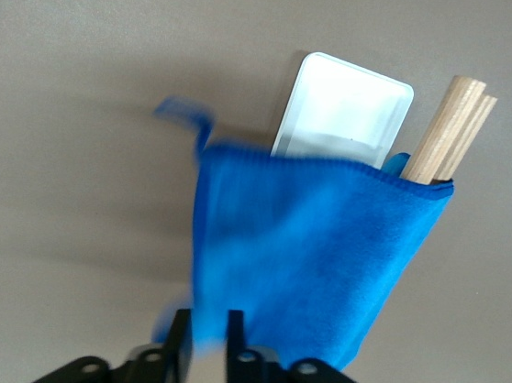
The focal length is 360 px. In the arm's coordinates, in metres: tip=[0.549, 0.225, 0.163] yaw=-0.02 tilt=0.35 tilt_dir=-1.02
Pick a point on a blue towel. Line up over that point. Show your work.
Blue towel: at (311, 244)
Spot straight below the gripper: (181, 210)
Gap right in the image ≈ 0.076 m
Gap up in the image ≈ 0.012 m (measured parallel to the ground, though from here the point appears below the landing spot)
Image right, in the arm's axes = (cos(yaw), sin(yaw)) = (cos(-0.02), sin(-0.02)) = (1.000, -0.020)
Image up, in the arm's axes = (-sin(yaw), cos(yaw)) = (0.020, 1.000)
Move = gap right × image right + gap up × image up = 0.076 × (1.000, -0.020) + 0.012 × (0.020, 1.000) = (0.076, 0.010) m
New position = tip + move = (0.549, 0.225) + (0.076, 0.010) = (0.625, 0.235) m
Length of the move = √(0.076² + 0.010²) = 0.077 m
Lined up to begin with (within 0.02 m)? 0.077 ≥ 0.02, so no
